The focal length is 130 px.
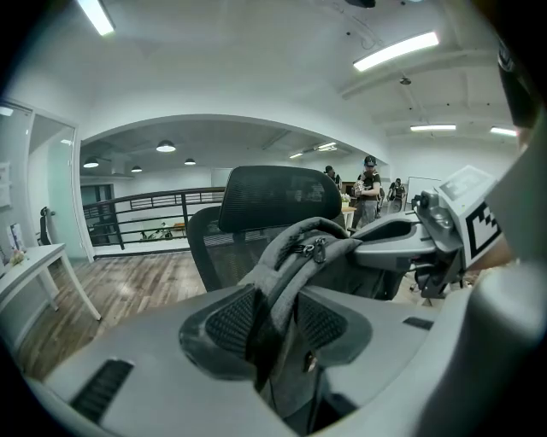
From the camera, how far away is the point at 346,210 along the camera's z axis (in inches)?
62.72

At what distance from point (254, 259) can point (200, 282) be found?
1357 millimetres

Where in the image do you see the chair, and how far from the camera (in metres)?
[278,198], 0.336 metres

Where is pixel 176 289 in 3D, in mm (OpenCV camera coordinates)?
(-1042, 762, 1098)

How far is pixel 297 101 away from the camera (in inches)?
78.86

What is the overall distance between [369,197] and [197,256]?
7.120 feet

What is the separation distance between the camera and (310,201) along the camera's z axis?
370 millimetres

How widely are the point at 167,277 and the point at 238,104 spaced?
2.73 m

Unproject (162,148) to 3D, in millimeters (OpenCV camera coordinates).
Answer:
(-2874, -1864, 2495)

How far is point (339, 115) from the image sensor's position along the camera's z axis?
2.44 m

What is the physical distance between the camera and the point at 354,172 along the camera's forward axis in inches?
188.93

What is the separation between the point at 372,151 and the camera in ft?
10.27

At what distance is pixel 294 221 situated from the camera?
36.9 cm

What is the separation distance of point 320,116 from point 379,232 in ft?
10.45

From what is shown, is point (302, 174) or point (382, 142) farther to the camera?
point (382, 142)

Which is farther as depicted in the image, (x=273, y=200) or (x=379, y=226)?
(x=273, y=200)

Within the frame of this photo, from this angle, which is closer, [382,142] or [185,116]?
[185,116]

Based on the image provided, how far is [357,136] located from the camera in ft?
9.15
